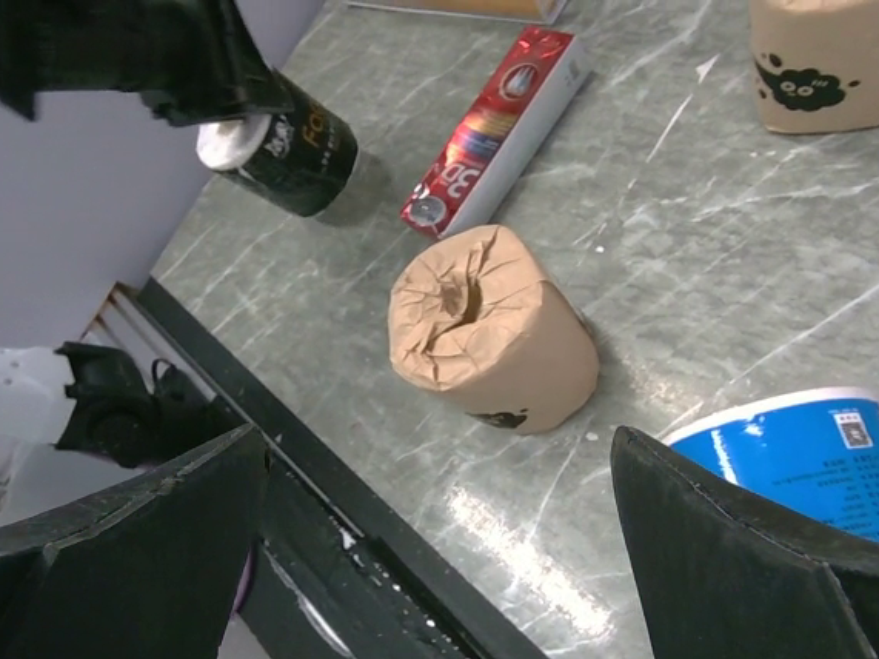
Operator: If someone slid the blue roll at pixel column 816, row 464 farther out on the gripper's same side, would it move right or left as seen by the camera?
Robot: right
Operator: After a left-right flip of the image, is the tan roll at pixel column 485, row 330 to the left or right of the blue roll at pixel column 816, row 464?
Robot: right
